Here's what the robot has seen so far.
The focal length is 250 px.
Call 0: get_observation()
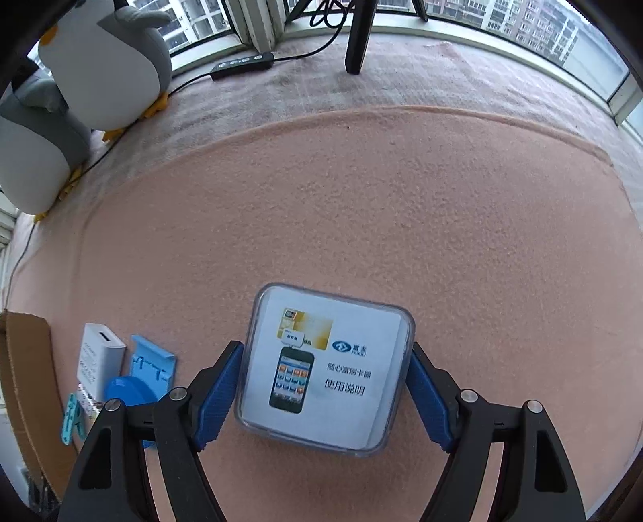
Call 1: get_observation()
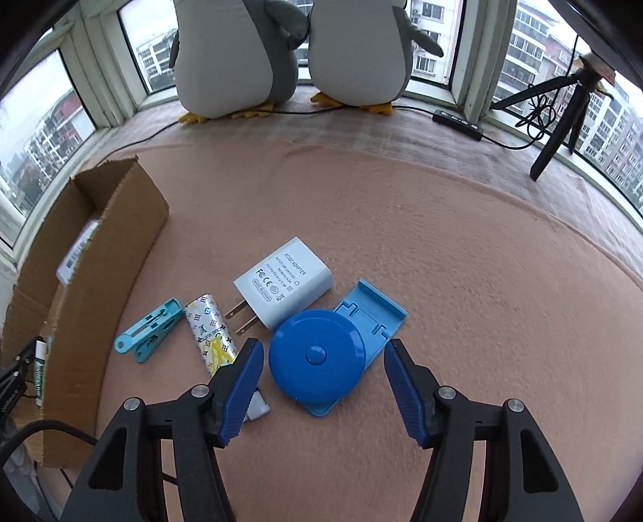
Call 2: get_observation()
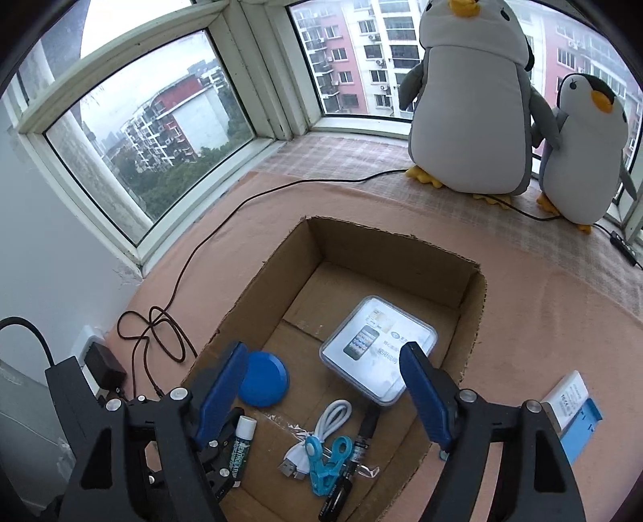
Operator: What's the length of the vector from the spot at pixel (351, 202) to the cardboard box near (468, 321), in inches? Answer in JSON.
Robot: {"result_in": 8.7}
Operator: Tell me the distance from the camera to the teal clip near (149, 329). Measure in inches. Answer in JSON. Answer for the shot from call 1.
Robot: {"result_in": 5.0}
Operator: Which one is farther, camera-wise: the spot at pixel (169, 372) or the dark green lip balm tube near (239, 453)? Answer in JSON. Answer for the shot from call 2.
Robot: {"result": "spot at pixel (169, 372)"}
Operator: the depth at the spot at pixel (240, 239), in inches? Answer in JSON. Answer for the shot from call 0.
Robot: {"result_in": 5.4}
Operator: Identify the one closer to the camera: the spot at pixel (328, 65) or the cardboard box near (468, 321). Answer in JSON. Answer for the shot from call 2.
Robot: {"result": "cardboard box near (468, 321)"}
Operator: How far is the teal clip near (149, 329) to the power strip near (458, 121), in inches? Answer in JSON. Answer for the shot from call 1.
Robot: {"result_in": 15.1}
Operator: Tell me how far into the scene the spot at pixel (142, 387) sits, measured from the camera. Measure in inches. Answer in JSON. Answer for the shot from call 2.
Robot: {"result_in": 9.5}
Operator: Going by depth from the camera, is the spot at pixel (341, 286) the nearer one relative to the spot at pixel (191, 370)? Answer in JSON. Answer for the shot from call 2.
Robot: {"result": false}
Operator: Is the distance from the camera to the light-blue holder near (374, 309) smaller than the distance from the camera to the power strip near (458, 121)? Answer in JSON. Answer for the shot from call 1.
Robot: {"result": true}
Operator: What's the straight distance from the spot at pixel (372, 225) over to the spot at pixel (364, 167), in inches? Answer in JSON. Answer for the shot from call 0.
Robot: {"result_in": 1.6}
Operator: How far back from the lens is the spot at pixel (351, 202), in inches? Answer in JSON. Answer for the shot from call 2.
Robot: {"result_in": 12.6}
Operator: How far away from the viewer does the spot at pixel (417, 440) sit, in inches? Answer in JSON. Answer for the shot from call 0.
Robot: {"result_in": 4.2}
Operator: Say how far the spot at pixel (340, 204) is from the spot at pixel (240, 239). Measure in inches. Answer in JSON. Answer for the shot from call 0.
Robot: {"result_in": 2.4}
